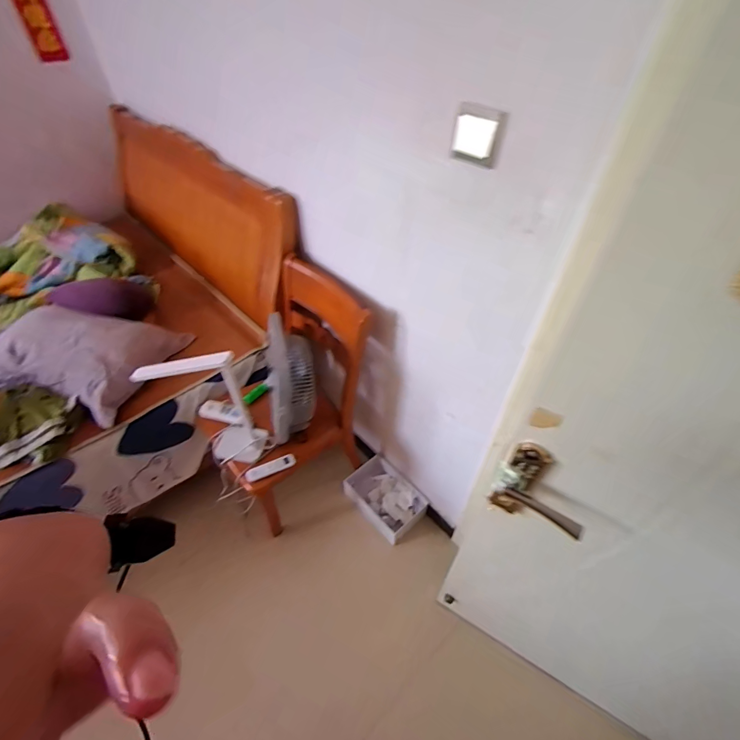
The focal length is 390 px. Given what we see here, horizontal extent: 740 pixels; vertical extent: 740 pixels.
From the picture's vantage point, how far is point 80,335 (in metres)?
1.399

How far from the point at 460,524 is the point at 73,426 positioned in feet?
4.391

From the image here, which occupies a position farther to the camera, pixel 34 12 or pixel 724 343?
pixel 34 12

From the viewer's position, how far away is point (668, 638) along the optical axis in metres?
0.866

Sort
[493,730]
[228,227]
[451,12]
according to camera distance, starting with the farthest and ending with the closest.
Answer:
1. [228,227]
2. [493,730]
3. [451,12]

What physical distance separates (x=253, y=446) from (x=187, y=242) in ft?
3.416

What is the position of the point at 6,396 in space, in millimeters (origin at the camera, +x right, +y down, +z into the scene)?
(-1218, 87, 1298)

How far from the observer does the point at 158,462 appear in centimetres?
142.1

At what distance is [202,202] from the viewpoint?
156.9 centimetres

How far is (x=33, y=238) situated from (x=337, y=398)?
169.6 cm

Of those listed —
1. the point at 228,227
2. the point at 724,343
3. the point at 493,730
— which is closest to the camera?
the point at 724,343

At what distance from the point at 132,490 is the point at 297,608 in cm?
73.2

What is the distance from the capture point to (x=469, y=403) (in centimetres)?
115.9

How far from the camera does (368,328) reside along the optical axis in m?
1.095

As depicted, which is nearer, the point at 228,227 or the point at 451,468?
the point at 451,468

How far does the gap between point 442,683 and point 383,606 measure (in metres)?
0.279

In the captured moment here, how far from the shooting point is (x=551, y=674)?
3.415ft

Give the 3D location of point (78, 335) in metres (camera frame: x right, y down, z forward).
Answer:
(-1.053, -0.126, 1.400)

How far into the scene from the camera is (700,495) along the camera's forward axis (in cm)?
49.1

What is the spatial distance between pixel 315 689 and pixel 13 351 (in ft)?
5.099

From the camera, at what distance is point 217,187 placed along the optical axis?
1.480m

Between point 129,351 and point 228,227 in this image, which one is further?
point 228,227

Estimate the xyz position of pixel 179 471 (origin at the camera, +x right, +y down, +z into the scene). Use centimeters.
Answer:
(-72.7, 38.8, 147.8)
